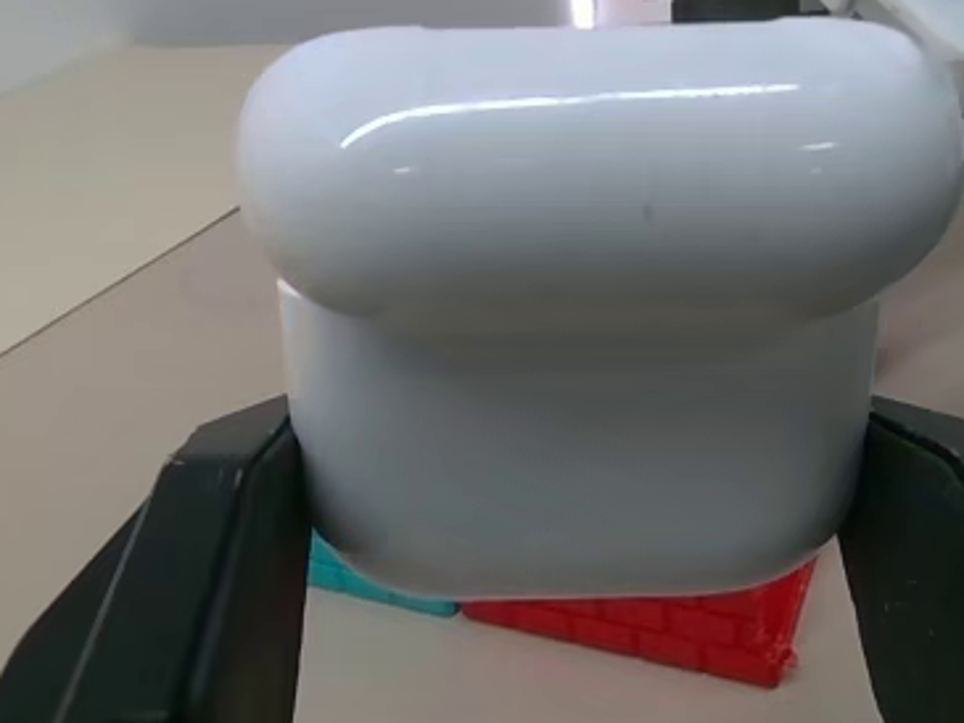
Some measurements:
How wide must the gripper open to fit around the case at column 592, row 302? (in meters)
About 0.047 m, judging by the image.

